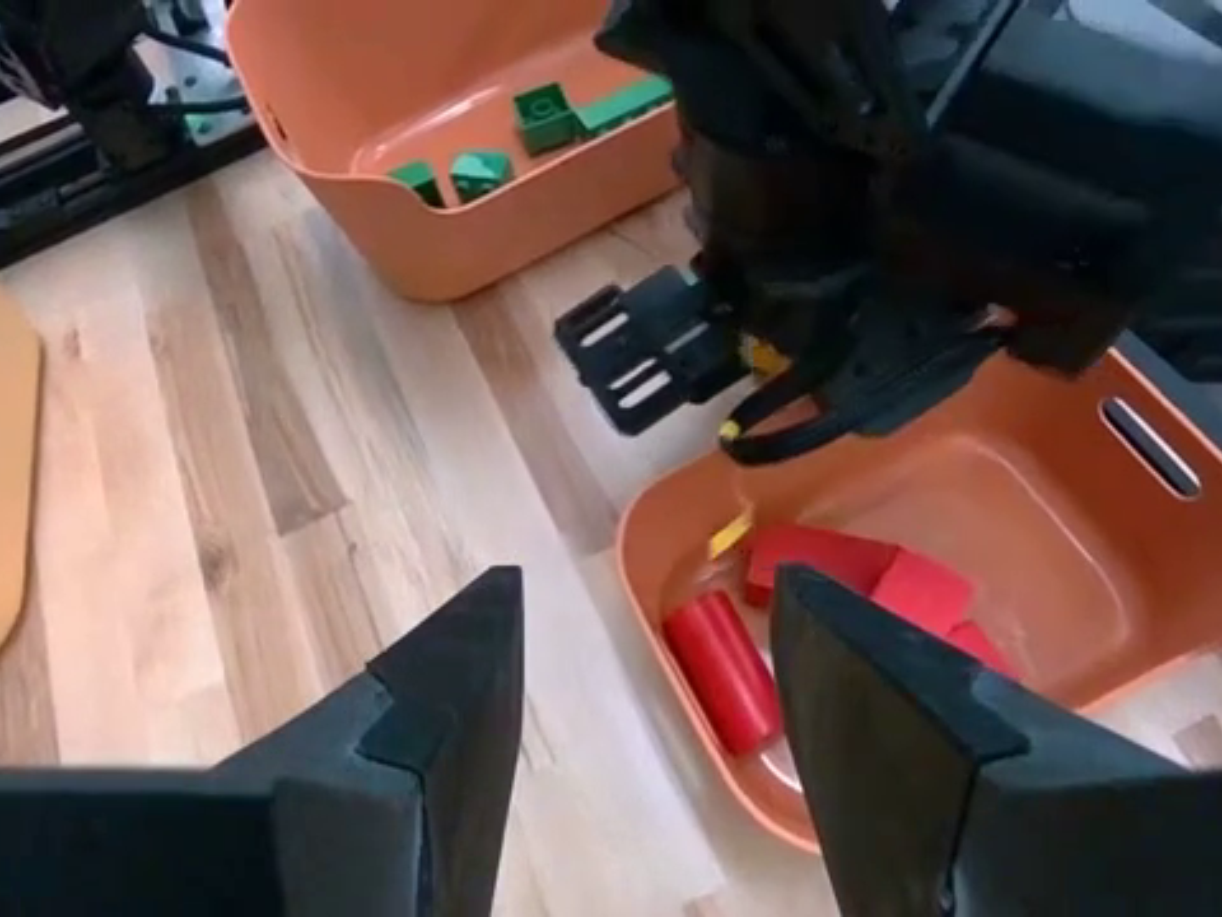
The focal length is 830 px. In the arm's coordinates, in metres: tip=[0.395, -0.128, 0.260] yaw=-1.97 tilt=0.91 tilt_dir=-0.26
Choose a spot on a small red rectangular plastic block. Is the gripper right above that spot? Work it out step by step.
Small red rectangular plastic block: pixel (851, 559)
Spot straight below the gripper: (702, 835)
Offset right in the image ≈ 0.070 m
Offset up in the image ≈ 0.100 m
Image right, in the arm's axes = (cos(yaw), sin(yaw)) = (cos(-1.97), sin(-1.97)) = (-0.389, -0.921)
Image up, in the arm's axes = (-sin(yaw), cos(yaw)) = (0.921, -0.389)
Move = offset right · image right + offset up · image up = 0.070 · (-0.389, -0.921) + 0.100 · (0.921, -0.389) = (0.065, -0.103) m
Target = tip + move = (0.395, -0.128) + (0.065, -0.103) = (0.460, -0.231) m
Length of the move = √(0.065² + (-0.103)²) = 0.122 m
Lined up (within 0.02 m)? 0.122 ≥ 0.02, so no
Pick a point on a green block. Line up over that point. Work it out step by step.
Green block: pixel (474, 161)
Spot straight below the gripper: (702, 835)
Offset right in the image ≈ -0.099 m
Offset up in the image ≈ 0.356 m
Image right, in the arm's axes = (cos(yaw), sin(yaw)) = (cos(-1.97), sin(-1.97)) = (-0.389, -0.921)
Image up, in the arm's axes = (-sin(yaw), cos(yaw)) = (0.921, -0.389)
Move = offset right · image right + offset up · image up = -0.099 · (-0.389, -0.921) + 0.356 · (0.921, -0.389) = (0.366, -0.047) m
Target = tip + move = (0.395, -0.128) + (0.366, -0.047) = (0.761, -0.175) m
Length of the move = √(0.366² + (-0.047)²) = 0.369 m
Lined up before moving (within 0.02 m)? 0.369 ≥ 0.02, so no
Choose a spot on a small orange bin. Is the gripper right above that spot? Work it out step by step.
Small orange bin: pixel (1129, 569)
Spot straight below the gripper: (702, 835)
Offset right in the image ≈ 0.179 m
Offset up in the image ≈ 0.093 m
Image right, in the arm's axes = (cos(yaw), sin(yaw)) = (cos(-1.97), sin(-1.97)) = (-0.389, -0.921)
Image up, in the arm's axes = (-sin(yaw), cos(yaw)) = (0.921, -0.389)
Move = offset right · image right + offset up · image up = 0.179 · (-0.389, -0.921) + 0.093 · (0.921, -0.389) = (0.016, -0.201) m
Target = tip + move = (0.395, -0.128) + (0.016, -0.201) = (0.411, -0.329) m
Length of the move = √(0.016² + (-0.201)²) = 0.202 m
Lined up (within 0.02 m)? 0.202 ≥ 0.02, so no
